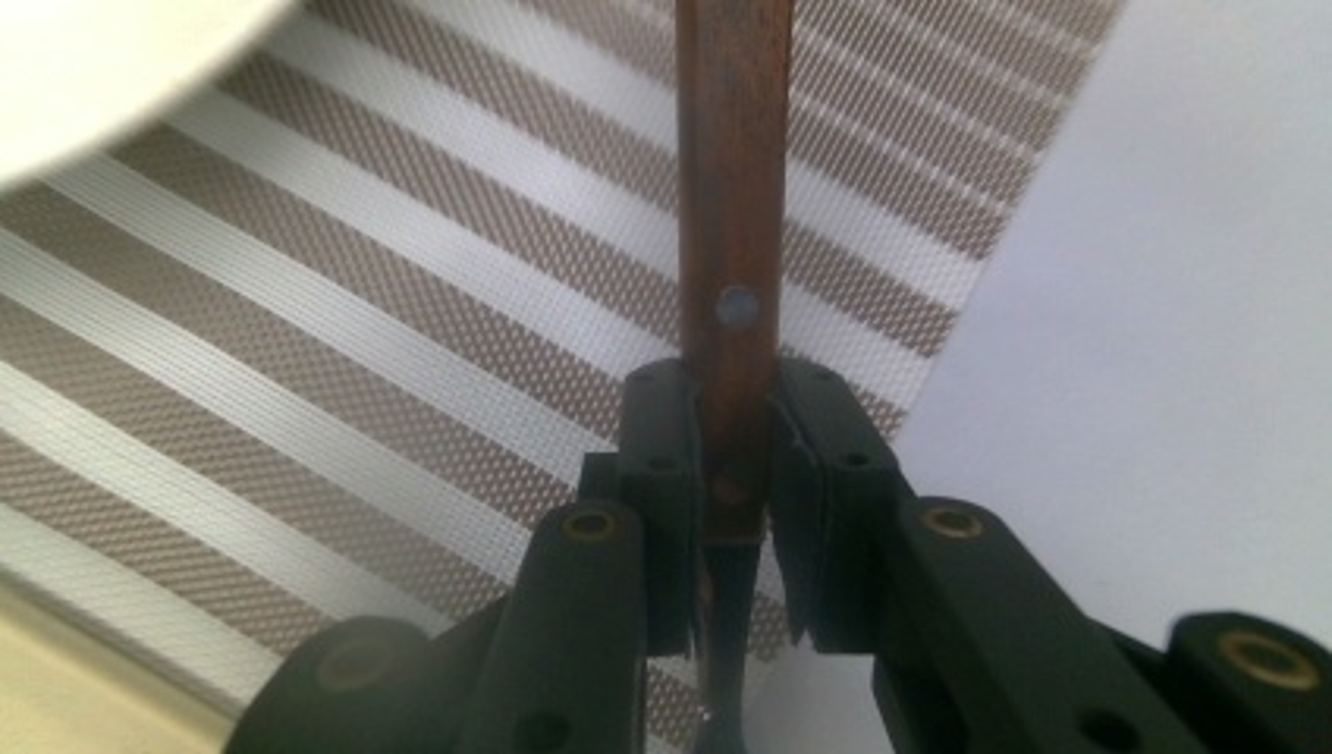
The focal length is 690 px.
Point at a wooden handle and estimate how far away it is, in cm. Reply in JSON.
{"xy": [733, 32], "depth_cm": 7.2}
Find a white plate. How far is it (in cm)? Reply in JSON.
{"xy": [105, 58], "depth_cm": 10.4}
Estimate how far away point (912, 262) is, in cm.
13.7
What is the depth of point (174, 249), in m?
0.13
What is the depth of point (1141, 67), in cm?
14.0
